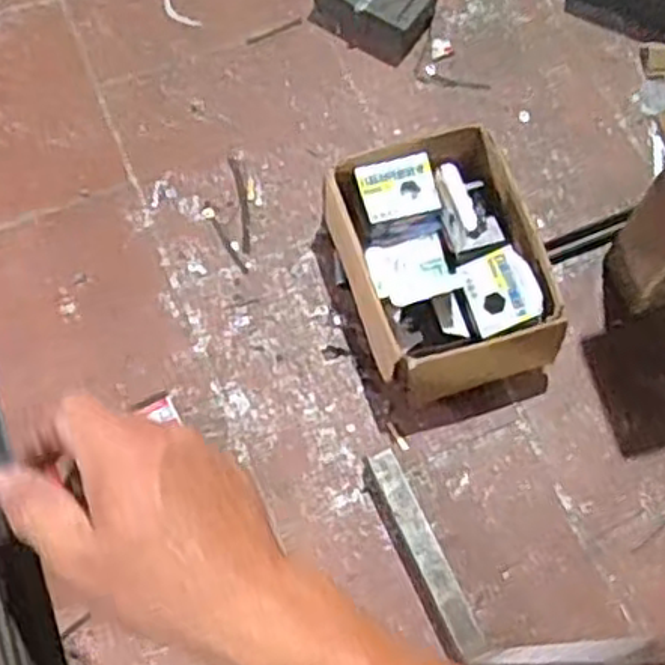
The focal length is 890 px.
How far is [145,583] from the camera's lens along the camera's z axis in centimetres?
36.2

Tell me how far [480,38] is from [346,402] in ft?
2.32

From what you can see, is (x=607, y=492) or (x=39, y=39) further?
(x=39, y=39)

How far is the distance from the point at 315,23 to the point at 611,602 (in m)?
1.07

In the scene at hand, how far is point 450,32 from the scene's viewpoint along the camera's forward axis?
5.110 ft

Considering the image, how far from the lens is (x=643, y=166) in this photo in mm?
1453

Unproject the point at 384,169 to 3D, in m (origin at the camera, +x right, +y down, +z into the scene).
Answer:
(0.079, -0.245, 1.334)

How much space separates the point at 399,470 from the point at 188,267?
0.46m

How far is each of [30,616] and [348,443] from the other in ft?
2.99

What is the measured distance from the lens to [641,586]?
49.01 inches

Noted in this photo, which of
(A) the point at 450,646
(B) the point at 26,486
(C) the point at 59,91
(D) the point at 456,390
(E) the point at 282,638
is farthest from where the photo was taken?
(C) the point at 59,91

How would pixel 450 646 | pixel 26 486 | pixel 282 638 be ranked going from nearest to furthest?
pixel 282 638 < pixel 26 486 < pixel 450 646

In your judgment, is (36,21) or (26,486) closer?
(26,486)

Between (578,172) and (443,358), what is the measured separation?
41.5cm

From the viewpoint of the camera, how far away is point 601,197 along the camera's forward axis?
142.8 cm

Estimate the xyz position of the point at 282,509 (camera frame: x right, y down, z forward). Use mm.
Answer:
(-71, 255, 1297)

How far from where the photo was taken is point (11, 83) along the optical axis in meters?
1.54

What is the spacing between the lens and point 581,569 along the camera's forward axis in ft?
4.13

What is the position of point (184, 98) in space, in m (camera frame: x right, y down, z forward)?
(-0.247, -0.394, 1.525)

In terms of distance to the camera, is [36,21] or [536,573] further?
[36,21]

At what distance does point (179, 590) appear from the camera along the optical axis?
0.36 m

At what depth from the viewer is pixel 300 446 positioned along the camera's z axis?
131.9 centimetres

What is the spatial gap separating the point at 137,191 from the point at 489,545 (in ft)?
2.56
